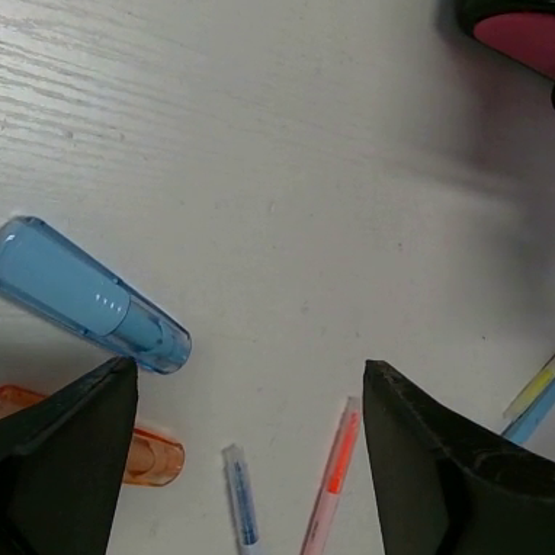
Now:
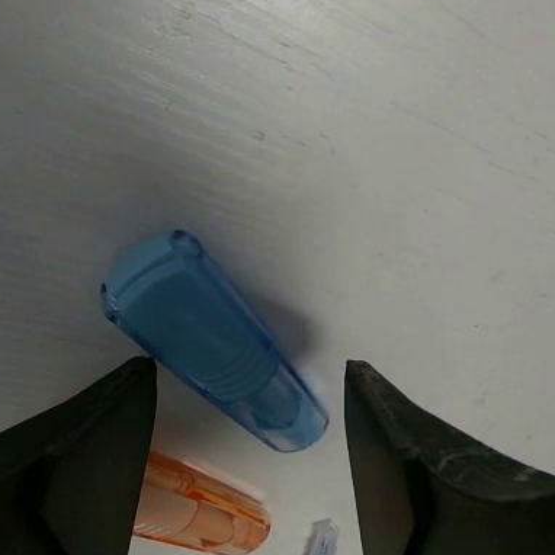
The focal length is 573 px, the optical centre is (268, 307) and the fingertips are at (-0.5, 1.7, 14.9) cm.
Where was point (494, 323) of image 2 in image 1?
[284, 242]
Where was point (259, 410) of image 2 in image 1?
[129, 336]
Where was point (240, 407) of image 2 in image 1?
[113, 337]
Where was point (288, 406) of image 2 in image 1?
[152, 329]
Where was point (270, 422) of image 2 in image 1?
[143, 345]
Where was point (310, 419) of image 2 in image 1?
[176, 338]
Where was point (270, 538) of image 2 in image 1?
[188, 462]
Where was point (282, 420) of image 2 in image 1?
[152, 343]
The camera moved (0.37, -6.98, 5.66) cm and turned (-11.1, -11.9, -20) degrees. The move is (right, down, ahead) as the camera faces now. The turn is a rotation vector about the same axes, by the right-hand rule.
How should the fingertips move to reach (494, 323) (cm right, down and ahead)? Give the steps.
In image 1: (284, 242)
Lens distortion: small
With the camera's turn undone = (284, 242) rotated by (11.1, 11.9, 20) degrees = (450, 155)
Disparity in y = 155 - 323 = -168 px
Pixels from centre = 155 - 307 = -152 px
Depth = (focal length * move down - pixels from centre * move ahead) / disparity = (573 * (-6.98) - (-152) * 5.66) / (-168) = (-3999.54 - (-860.32)) / (-168) = -3139.22 / (-168) = 18.7 cm
Right of the camera = (x - centre x) * depth / focal length = (494 - 268) * 18.7 / 573 = 7.4 cm
Down from the camera = (y - centre y) * depth / focal length = (323 - 307) * 18.7 / 573 = 0.5 cm
Offset = (right, down, depth) - fingertips = (7.4, 0.5, 18.7) - (-0.5, 1.7, 14.9) = (7.9, -1.2, 3.8) cm
Would closing now pinch that exact spot? no
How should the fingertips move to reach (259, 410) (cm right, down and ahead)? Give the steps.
In image 1: (129, 336)
Lens distortion: small
With the camera's turn undone = (129, 336) rotated by (11.1, 11.9, 20) degrees = (265, 199)
Disparity in y = 199 - 410 = -211 px
Pixels from centre = 199 - 307 = -108 px
Depth = (focal length * move down - pixels from centre * move ahead) / disparity = (573 * (-6.98) - (-108) * 5.66) / (-211) = (-3999.54 - (-611.28)) / (-211) = -3388.26 / (-211) = 16.1 cm
Right of the camera = (x - centre x) * depth / focal length = (259 - 268) * 16.1 / 573 = -0.3 cm
Down from the camera = (y - centre y) * depth / focal length = (410 - 307) * 16.1 / 573 = 2.9 cm
Offset = (right, down, depth) - fingertips = (-0.3, 2.9, 16.1) - (-0.5, 1.7, 14.9) = (0.2, 1.2, 1.2) cm
Would closing now pinch that exact spot? maybe
